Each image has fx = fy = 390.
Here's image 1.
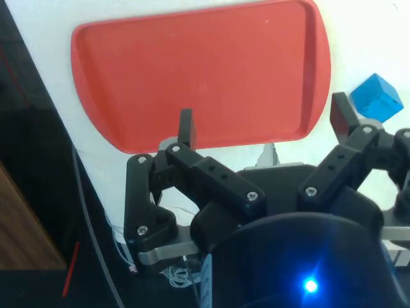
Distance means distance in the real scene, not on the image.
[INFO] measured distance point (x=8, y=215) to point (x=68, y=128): 17.0 in
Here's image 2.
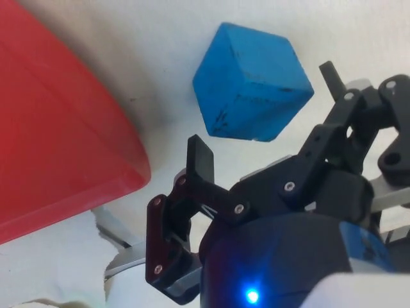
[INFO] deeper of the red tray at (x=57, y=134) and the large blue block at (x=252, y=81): The red tray
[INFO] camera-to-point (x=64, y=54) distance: 7.6 in
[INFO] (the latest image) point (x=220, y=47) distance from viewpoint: 9.1 in
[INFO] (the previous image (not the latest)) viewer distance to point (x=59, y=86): 25.6 in
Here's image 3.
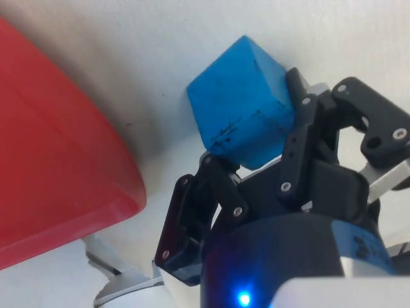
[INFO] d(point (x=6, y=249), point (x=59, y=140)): 5.6 in
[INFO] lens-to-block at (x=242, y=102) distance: 7.9 in
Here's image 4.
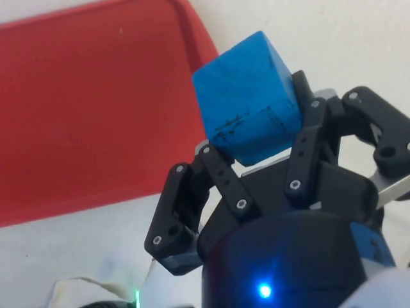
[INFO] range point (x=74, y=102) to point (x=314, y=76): 10.2 in
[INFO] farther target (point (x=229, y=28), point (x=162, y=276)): Point (x=162, y=276)
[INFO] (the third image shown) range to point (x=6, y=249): 13.0 in
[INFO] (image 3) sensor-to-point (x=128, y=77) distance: 8.9 in
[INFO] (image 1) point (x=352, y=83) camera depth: 24.7 in
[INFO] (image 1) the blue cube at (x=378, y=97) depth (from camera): 23.0 in
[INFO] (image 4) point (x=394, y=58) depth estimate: 16.8 in
